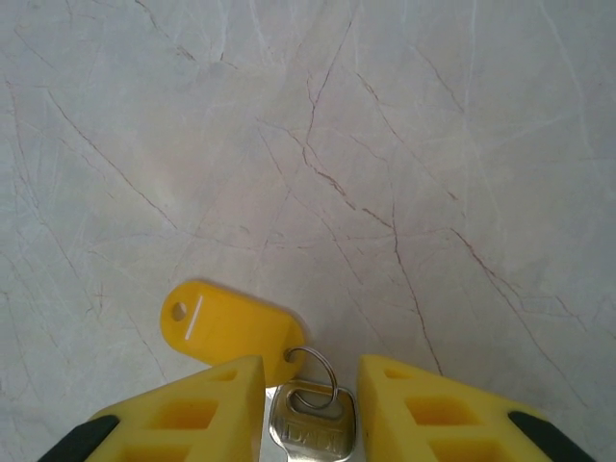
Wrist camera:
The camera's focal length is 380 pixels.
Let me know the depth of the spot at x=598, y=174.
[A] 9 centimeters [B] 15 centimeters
A
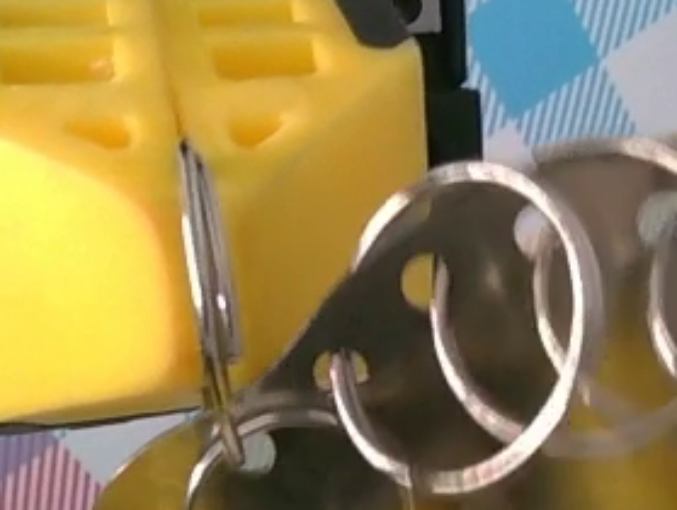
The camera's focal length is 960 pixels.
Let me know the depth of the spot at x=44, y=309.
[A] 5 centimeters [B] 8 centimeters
B
